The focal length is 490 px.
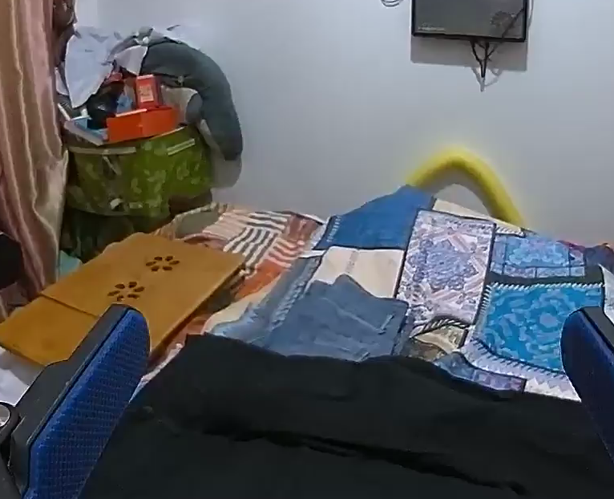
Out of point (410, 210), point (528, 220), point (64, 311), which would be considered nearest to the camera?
point (64, 311)

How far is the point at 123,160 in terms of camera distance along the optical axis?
1.688 metres

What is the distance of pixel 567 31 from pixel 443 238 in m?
0.994

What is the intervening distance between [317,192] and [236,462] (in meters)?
1.583

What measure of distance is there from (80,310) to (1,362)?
0.716 ft

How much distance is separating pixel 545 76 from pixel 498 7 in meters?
0.294

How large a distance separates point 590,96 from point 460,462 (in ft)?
4.813

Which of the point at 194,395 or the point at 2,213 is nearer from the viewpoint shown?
the point at 194,395

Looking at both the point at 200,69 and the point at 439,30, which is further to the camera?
the point at 200,69

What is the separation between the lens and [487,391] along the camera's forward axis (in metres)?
0.555

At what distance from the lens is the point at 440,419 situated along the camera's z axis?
495mm

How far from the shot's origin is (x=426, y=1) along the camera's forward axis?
1.449 meters

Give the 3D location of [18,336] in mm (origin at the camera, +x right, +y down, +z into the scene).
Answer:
(-542, 180, 811)

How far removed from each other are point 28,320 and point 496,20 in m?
1.547

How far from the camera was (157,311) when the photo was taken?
914 mm

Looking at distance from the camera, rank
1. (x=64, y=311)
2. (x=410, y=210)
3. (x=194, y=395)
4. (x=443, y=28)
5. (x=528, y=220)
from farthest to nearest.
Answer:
(x=528, y=220)
(x=443, y=28)
(x=410, y=210)
(x=64, y=311)
(x=194, y=395)

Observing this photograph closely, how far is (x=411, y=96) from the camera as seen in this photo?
1675 mm

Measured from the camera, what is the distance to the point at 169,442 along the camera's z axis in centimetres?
51.3

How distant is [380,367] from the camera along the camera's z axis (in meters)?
0.596

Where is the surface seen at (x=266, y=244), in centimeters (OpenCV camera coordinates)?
(-10.5, -1.3, 128.5)

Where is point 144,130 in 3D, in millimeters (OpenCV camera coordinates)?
(-578, -402, 1642)

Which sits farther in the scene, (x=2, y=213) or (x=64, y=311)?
(x=2, y=213)

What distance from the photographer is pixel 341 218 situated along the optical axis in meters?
1.116
